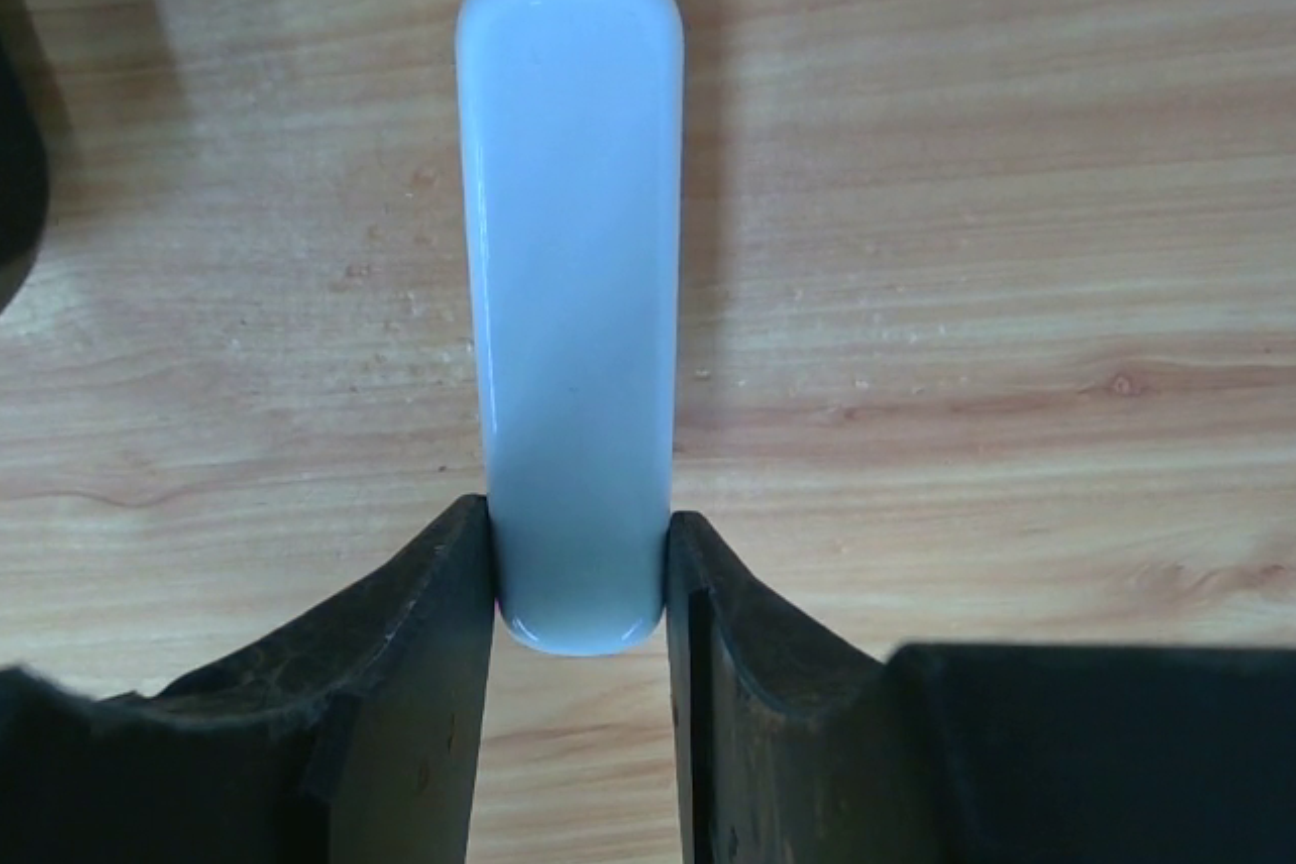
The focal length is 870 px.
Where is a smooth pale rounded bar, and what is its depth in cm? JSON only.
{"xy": [568, 25], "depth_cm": 10.2}
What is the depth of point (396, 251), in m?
0.15
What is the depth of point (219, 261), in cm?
15.3
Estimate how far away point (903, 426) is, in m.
0.17
